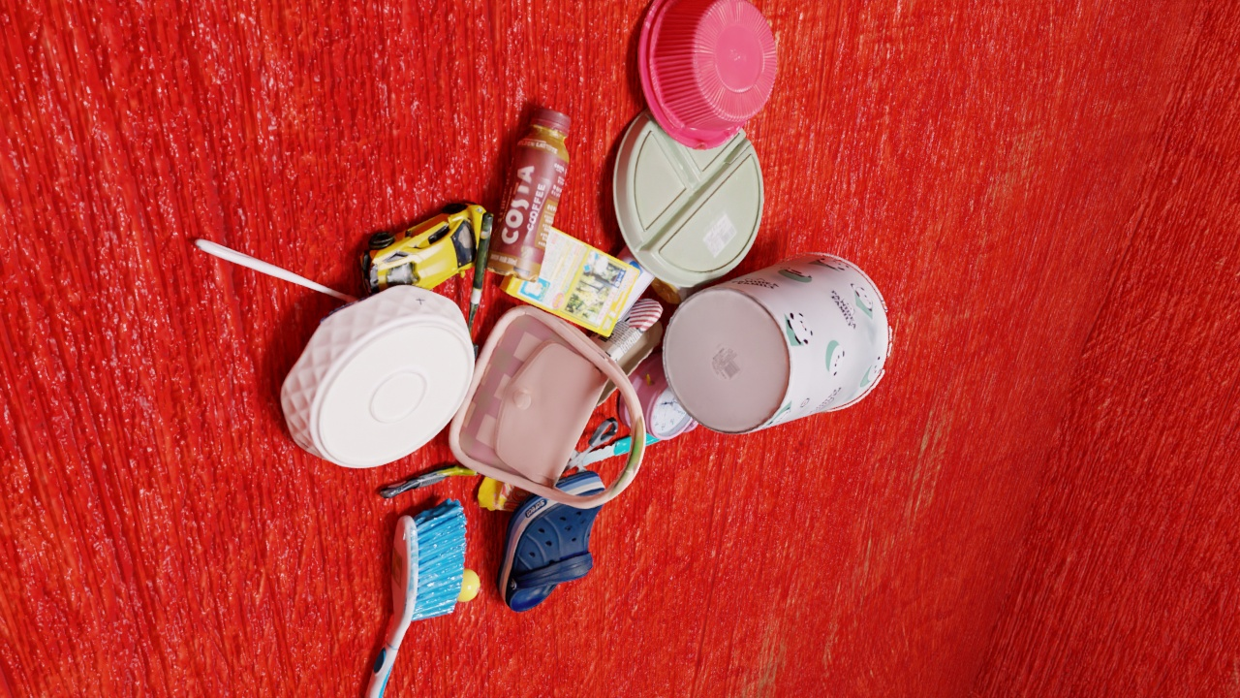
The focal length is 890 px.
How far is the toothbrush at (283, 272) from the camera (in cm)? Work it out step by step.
Opposite edges: (194, 241), (355, 301)
Actual span across the line of sight ≈ 15.4 cm
Span in pixels = √((355 − 194)² + (301 − 241)²) = 172 px
Depth = focal length × actual span / span in pixels = 890 × 15.4 / 172 = 79.7 cm
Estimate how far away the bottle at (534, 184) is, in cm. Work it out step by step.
Opposite edges: (554, 110), (509, 276)
Actual span across the line of sight ≈ 17.8 cm
Span in pixels = √((554 − 509)² + (276 − 110)²) = 172 px
Depth = focal length × actual span / span in pixels = 890 × 17.8 / 172 = 92.1 cm
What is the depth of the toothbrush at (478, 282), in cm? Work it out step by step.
Opposite edges: (488, 212), (469, 330)
Actual span across the line of sight ≈ 12.5 cm
Span in pixels = √((488 − 469)² + (330 − 212)²) = 120 px
Depth = focal length × actual span / span in pixels = 890 × 12.5 / 120 = 92.7 cm
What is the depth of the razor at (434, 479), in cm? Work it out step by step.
Opposite edges: (380, 494), (472, 469)
Actual span across the line of sight ≈ 10.8 cm
Span in pixels = √((472 − 380)² + (494 − 469)²) = 95 px
Depth = focal length × actual span / span in pixels = 890 × 10.8 / 95 = 101.2 cm
